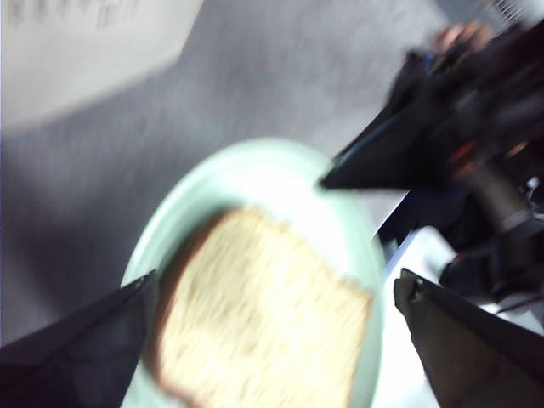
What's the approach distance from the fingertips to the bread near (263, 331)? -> 2.6 centimetres
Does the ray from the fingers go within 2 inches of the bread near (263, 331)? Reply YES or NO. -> YES
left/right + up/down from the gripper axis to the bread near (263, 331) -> left by 0.7 centimetres, then down by 3.5 centimetres
